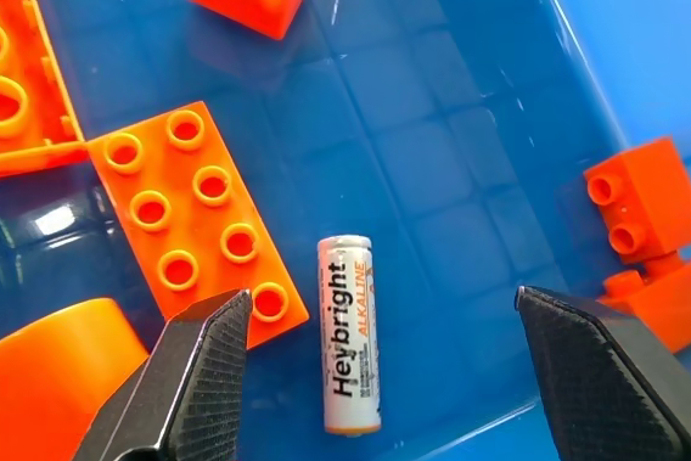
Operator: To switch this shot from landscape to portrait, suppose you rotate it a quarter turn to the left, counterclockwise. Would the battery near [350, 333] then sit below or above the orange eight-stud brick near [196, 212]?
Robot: above
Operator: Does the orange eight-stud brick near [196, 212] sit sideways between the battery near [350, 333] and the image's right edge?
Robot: no
